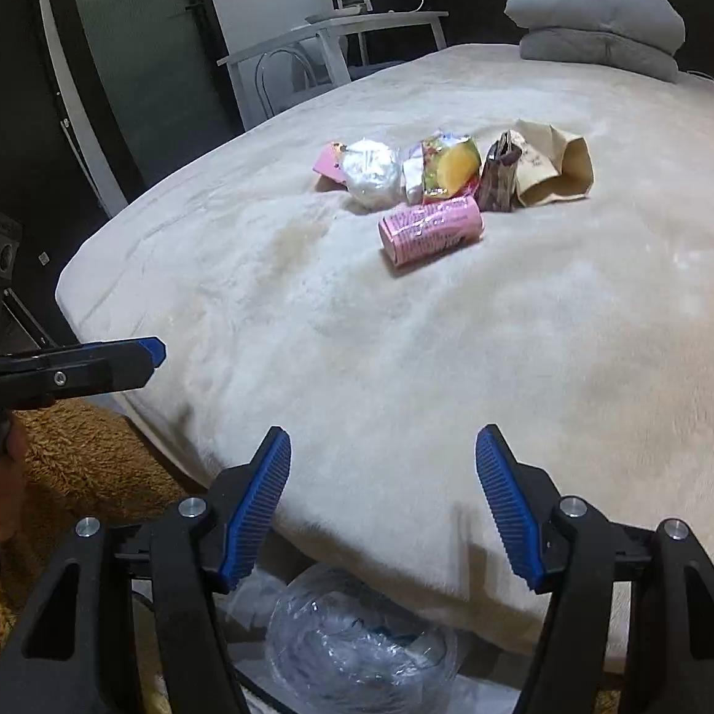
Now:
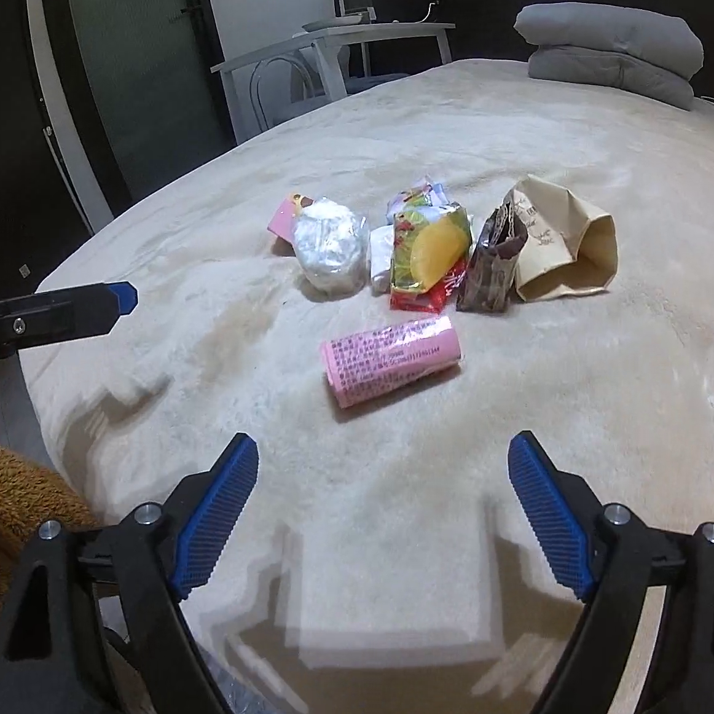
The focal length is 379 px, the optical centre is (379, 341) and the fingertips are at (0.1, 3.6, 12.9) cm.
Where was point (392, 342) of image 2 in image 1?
[433, 213]
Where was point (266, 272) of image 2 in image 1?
[315, 200]
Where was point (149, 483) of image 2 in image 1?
[221, 360]
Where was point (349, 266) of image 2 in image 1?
[389, 185]
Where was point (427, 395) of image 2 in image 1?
[460, 253]
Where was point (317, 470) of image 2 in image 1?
[381, 312]
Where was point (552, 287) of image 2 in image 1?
[545, 196]
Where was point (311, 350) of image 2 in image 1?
[365, 240]
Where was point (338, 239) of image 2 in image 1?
[380, 165]
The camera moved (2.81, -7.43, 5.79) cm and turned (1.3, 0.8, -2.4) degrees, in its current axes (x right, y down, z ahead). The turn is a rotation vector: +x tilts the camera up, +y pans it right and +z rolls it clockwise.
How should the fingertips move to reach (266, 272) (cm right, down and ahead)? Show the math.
Match in image 1: (315, 200)
Lens distortion: too large to triangulate
Estimated depth ≈ 28.4 cm
Right of the camera ≈ -8.9 cm
Down from the camera ≈ -5.4 cm
From the fingertips = (right, down, depth) - fingertips = (-8.9, -5.4, 28.4) - (0.1, 3.6, 12.9) = (-9.0, -9.0, 15.5) cm
Between the fingers? no
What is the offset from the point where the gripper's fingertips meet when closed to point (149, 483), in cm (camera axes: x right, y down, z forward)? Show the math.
Match in image 1: (221, 360)
Lens distortion: too large to triangulate
Estimated depth ≈ 18.9 cm
Right of the camera ≈ -14.2 cm
Down from the camera ≈ 8.7 cm
From the fingertips = (right, down, depth) - fingertips = (-14.2, 8.7, 18.9) - (0.1, 3.6, 12.9) = (-14.3, 5.1, 6.0) cm
Between the fingers? no
